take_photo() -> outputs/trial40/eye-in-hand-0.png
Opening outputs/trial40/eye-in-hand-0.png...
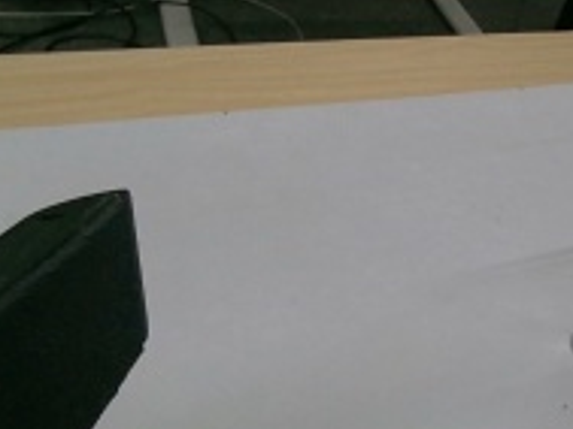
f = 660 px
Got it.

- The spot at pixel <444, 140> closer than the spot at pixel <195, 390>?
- No.
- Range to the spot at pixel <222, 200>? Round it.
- 34 centimetres.
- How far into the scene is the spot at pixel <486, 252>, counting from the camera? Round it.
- 32 centimetres.
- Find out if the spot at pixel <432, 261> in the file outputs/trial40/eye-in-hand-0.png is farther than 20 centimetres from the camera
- Yes.
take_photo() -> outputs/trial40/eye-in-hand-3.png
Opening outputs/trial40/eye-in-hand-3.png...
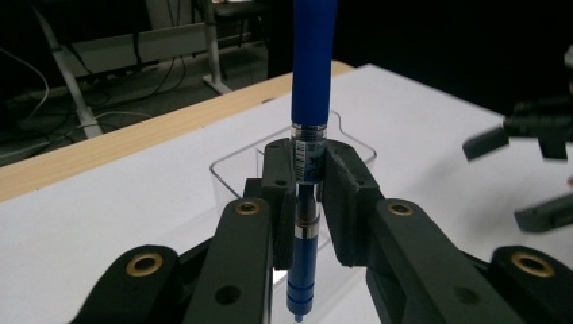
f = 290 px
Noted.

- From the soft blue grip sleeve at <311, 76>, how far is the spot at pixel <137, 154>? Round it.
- 34 centimetres.
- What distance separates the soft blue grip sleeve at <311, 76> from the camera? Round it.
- 8 centimetres.
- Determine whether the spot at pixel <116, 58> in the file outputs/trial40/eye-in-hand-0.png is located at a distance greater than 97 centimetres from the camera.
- No.
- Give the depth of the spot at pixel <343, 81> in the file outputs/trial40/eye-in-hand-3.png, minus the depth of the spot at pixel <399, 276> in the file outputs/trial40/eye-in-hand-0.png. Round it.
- 24 centimetres.
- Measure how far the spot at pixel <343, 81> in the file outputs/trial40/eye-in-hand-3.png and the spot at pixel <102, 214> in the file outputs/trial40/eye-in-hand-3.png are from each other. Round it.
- 44 centimetres.
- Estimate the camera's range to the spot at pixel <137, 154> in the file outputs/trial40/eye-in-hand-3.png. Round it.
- 37 centimetres.
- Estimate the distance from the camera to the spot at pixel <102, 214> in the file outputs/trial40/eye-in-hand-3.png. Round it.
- 30 centimetres.
